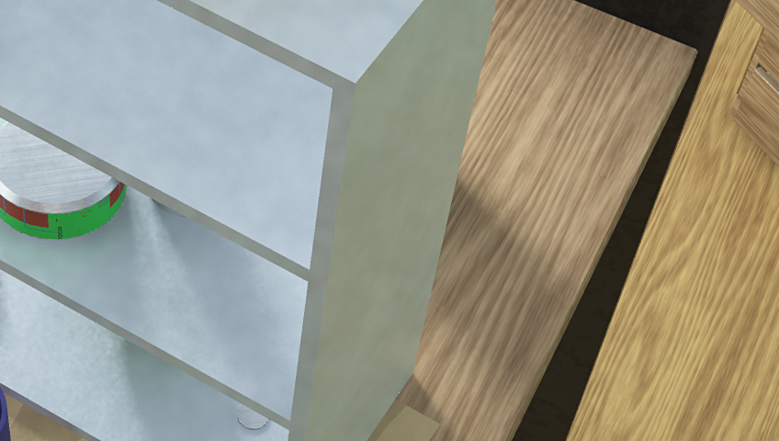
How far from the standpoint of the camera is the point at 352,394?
1.080m

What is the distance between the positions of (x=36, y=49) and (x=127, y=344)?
30.3 centimetres

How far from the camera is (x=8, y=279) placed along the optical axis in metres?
1.230

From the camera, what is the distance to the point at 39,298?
1.224 meters

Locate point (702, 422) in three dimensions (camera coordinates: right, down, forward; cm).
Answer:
(37.8, 24.4, 212.0)

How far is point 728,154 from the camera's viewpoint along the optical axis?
7.836 ft

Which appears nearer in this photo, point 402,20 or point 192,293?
point 402,20

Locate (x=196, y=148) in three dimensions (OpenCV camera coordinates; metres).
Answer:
(-0.103, -0.038, 0.936)

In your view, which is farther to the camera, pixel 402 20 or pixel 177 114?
pixel 177 114

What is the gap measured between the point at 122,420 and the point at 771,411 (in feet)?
3.832

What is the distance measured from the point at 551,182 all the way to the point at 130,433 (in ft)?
1.281

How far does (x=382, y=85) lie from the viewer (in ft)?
2.678

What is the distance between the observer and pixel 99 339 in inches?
47.58

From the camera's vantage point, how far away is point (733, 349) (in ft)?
7.188

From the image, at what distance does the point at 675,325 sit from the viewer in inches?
86.75

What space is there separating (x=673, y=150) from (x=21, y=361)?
2.100 ft

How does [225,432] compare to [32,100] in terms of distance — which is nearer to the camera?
[32,100]
